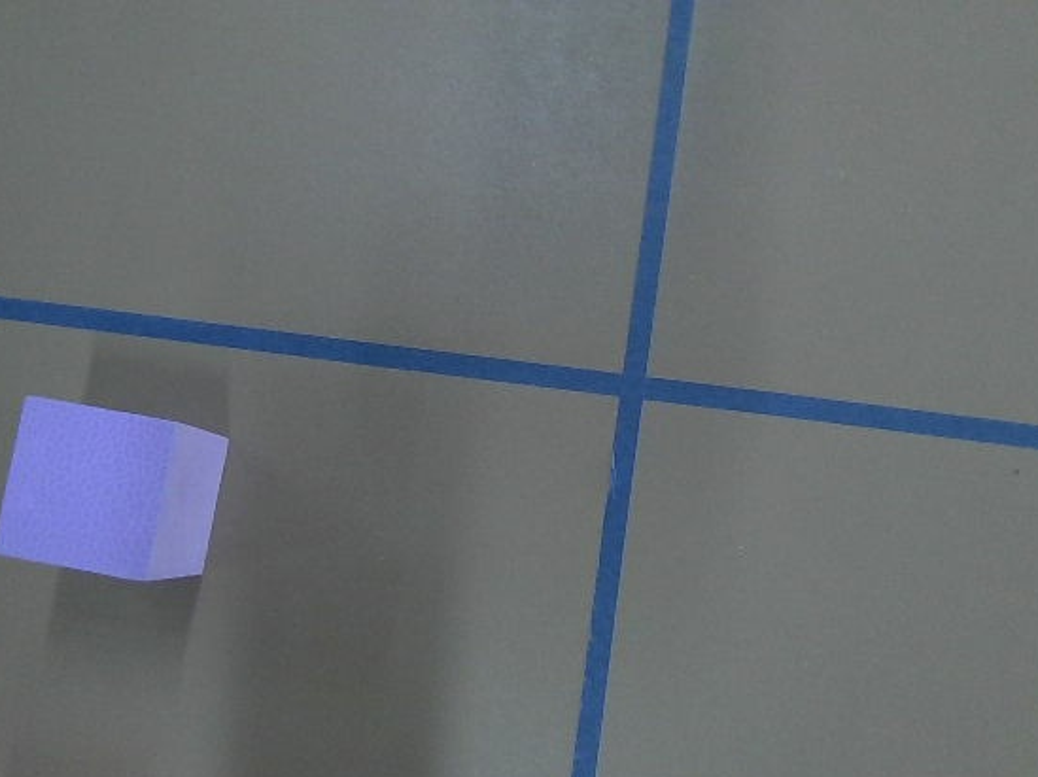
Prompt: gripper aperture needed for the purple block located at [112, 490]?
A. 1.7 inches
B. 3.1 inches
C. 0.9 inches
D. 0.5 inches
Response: B.

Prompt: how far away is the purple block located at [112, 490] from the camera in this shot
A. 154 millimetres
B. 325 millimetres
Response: B.

